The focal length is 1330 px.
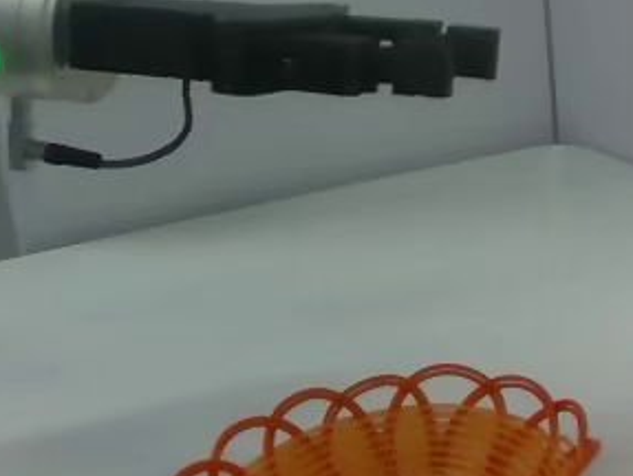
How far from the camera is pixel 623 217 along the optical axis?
79.7 cm

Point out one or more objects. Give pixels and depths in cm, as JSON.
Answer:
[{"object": "table", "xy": [446, 245], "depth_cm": 78.5}]

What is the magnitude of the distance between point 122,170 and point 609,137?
33.1 centimetres

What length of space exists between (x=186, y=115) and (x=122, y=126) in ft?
0.14

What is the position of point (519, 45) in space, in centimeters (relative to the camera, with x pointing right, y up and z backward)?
(14.4, 13.8, -95.9)

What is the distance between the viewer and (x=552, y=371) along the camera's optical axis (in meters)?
0.61

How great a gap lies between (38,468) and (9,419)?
0.190ft

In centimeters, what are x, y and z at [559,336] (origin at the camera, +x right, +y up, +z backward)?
(11.4, -4.6, -64.4)

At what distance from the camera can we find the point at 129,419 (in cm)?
60.6

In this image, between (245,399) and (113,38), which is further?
(245,399)

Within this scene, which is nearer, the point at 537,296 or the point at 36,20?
the point at 36,20

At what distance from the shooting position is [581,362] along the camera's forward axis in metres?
0.61

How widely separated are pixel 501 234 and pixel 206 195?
22.3 cm

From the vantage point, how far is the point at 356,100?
93.2 centimetres

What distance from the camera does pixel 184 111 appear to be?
864mm

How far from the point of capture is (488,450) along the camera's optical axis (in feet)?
1.56

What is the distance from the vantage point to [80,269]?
81.8 cm

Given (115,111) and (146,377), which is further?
(115,111)
